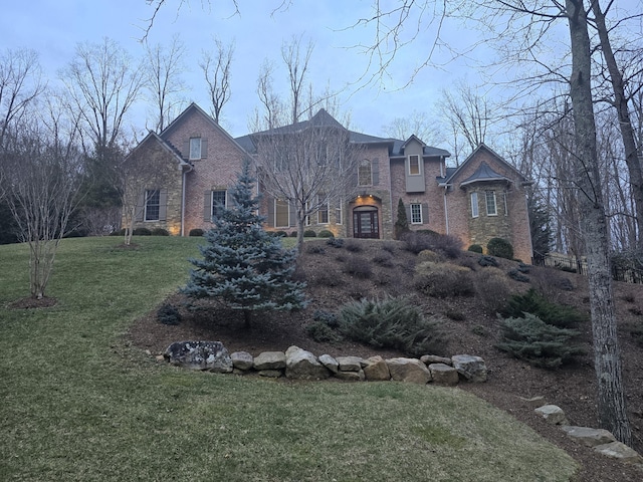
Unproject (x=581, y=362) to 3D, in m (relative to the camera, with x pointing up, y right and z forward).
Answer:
(-2.22, 4.77, 7.27)

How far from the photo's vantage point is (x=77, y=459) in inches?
116

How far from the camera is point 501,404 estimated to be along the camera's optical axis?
212 inches

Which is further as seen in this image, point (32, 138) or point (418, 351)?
point (32, 138)

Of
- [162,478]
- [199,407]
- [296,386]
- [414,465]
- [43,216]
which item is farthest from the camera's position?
[43,216]

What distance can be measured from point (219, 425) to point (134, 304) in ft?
15.9

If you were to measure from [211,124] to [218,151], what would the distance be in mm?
1730

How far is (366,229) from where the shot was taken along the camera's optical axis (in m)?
22.9

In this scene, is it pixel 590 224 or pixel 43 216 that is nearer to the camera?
pixel 590 224

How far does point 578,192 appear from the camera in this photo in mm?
5629

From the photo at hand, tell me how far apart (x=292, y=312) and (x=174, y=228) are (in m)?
14.0

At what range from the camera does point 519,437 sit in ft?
14.2

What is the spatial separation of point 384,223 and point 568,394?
1660 centimetres

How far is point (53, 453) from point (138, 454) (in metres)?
0.61

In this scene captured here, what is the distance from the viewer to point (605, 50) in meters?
6.05

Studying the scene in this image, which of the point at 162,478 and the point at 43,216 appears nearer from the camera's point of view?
the point at 162,478

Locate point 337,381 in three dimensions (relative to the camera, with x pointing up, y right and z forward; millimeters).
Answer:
(-2003, 223, 5656)

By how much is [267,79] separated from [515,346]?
41.9 ft

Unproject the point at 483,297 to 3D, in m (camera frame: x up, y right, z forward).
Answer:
(-1.41, 4.03, 9.83)

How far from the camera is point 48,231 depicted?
26.1ft

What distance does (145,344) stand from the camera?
593 cm

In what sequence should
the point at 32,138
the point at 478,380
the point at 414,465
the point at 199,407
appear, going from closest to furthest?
the point at 414,465, the point at 199,407, the point at 478,380, the point at 32,138

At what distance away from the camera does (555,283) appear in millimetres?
12578
